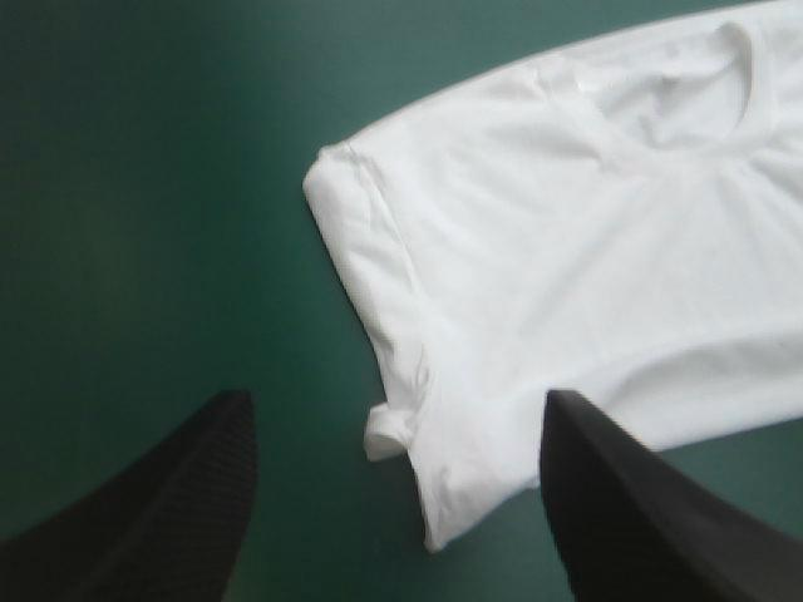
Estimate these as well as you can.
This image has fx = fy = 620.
The T-shirt seen at (565, 251): left or right of the hand?
Right.
The T-shirt seen at (565, 251): still ahead of the fingertips after they advance 5 inches in the direction they face?
Yes.
